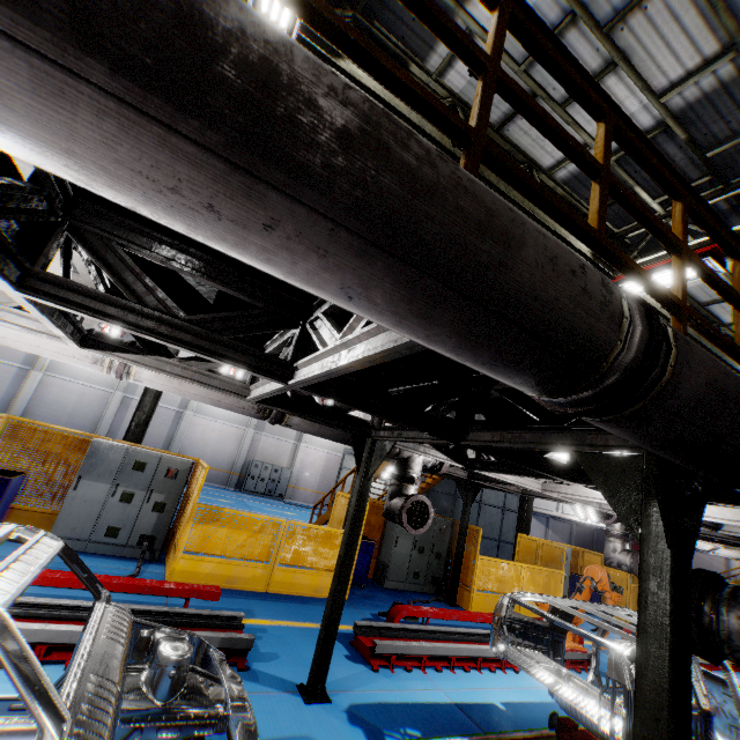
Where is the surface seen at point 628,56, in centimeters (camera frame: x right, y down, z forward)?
(362, -439, 518)

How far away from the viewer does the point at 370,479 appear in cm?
556

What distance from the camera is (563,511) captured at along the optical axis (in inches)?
1318

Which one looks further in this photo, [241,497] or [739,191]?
[241,497]

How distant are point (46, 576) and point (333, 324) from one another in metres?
5.39

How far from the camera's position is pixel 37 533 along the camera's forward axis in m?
2.80

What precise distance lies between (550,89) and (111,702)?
8493 mm

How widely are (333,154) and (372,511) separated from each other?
12.0m

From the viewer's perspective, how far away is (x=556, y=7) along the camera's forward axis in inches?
192

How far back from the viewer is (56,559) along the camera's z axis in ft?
22.8

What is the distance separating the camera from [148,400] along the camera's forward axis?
9.91 meters

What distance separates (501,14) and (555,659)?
24.4 ft

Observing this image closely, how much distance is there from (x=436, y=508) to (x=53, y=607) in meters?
18.4

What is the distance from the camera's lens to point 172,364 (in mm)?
4625

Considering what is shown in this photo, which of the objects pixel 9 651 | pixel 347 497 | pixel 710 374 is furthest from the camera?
pixel 347 497

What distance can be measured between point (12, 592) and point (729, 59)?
9089 millimetres

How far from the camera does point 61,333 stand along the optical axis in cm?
355

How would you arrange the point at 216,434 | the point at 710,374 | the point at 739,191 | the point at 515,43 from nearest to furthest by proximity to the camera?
1. the point at 710,374
2. the point at 515,43
3. the point at 739,191
4. the point at 216,434

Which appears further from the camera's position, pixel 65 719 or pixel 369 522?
pixel 369 522

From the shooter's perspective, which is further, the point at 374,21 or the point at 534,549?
the point at 534,549

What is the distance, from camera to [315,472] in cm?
2752

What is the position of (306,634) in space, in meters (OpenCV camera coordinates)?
(-1.11, 4.66, 6.52)

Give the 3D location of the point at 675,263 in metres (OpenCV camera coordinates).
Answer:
(2.26, -0.79, 2.74)
